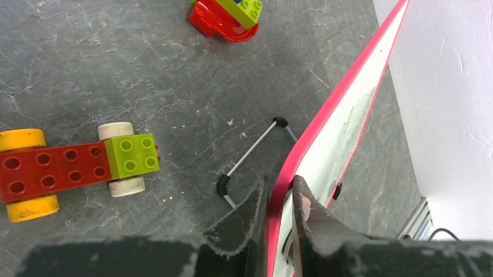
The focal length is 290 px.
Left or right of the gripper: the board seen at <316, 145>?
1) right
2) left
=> 1
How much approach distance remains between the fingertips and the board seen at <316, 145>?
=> 17mm
